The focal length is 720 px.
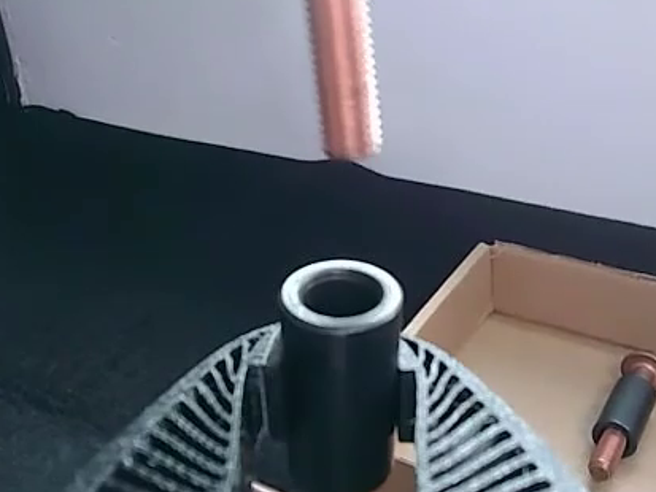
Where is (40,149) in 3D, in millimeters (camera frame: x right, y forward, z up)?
(-244, 622, 82)

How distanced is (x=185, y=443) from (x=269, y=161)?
491mm

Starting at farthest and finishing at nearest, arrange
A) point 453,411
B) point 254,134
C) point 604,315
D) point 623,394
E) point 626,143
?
1. point 254,134
2. point 626,143
3. point 604,315
4. point 623,394
5. point 453,411

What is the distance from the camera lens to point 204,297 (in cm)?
40.7

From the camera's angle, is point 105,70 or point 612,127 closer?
point 612,127

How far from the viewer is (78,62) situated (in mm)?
644

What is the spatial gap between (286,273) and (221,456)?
1.071 feet

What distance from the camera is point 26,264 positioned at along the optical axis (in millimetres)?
453

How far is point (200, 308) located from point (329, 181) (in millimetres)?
172

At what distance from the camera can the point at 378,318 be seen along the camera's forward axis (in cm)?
10.8

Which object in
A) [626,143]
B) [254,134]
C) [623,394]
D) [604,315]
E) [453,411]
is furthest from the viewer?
[254,134]

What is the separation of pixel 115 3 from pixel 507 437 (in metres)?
0.577

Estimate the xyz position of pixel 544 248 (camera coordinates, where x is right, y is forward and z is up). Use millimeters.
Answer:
(132, 435, -1)

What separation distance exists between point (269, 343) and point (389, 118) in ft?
1.335

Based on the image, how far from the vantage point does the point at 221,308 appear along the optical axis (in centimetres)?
39.6

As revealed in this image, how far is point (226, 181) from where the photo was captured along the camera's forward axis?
0.544 meters

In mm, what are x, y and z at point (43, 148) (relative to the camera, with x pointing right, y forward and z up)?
(-242, 626, 84)

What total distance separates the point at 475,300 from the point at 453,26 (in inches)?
7.68

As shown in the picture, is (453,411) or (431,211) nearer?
(453,411)

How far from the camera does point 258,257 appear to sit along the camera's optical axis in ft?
1.448

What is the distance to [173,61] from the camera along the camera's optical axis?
1.924 ft

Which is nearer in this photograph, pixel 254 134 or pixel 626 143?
pixel 626 143

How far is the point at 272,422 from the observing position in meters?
0.121
